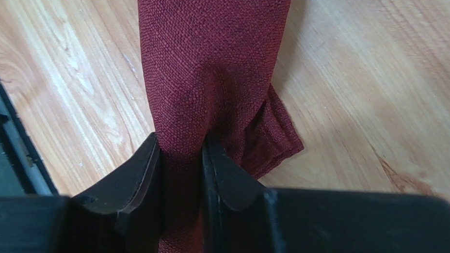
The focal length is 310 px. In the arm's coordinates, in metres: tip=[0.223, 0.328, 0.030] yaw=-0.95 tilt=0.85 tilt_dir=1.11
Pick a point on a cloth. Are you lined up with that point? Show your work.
Cloth: at (213, 33)
Going straight down, the gripper lands at: (195, 132)
Gap right in the picture ≈ 0.024 m
Gap up in the picture ≈ 0.048 m
Picture right, in the arm's axes = (cos(yaw), sin(yaw)) = (cos(-0.95), sin(-0.95)) = (0.582, -0.813)
Picture up, in the arm's axes = (-sin(yaw), cos(yaw)) = (0.813, 0.582)
Move = gap right × picture right + gap up × picture up = 0.024 × (0.582, -0.813) + 0.048 × (0.813, 0.582) = (0.053, 0.008) m
New position = tip + move = (0.223, 0.328) + (0.053, 0.008) = (0.276, 0.336) m
Distance to move = √(0.053² + 0.008²) = 0.054 m
Lined up (within 0.02 m)? 0.054 ≥ 0.02, so no
